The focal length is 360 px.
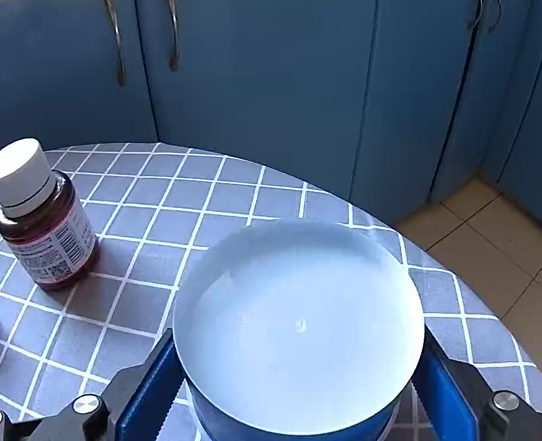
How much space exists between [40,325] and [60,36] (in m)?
0.302

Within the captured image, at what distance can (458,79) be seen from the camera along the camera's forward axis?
752 mm

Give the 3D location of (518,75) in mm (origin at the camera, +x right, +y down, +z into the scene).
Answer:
(778, -476, 890)

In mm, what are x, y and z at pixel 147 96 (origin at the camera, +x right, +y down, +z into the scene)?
(-149, -149, 399)

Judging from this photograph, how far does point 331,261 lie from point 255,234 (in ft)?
0.084

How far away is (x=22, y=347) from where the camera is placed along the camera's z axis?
0.138 meters

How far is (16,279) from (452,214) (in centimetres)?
117.9

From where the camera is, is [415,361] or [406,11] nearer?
[415,361]

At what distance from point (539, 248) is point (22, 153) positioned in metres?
1.311

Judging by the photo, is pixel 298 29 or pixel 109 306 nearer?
pixel 109 306

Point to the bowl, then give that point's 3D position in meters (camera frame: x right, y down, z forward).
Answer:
(296,319), at (0.007, 0.027, 0.097)

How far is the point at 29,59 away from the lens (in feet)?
0.941

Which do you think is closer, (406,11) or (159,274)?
(159,274)

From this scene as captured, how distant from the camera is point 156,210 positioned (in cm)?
20.2

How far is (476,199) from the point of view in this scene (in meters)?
1.130

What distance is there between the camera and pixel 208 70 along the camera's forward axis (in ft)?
1.390

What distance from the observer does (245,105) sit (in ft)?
1.603

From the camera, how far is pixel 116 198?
212mm
